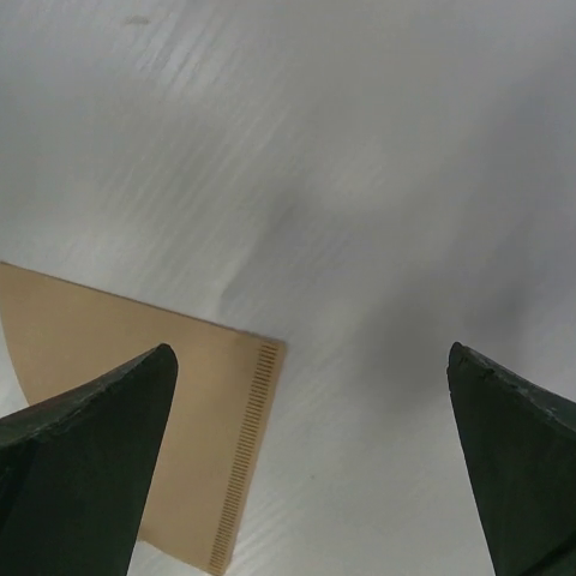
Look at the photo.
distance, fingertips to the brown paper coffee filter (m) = 0.10
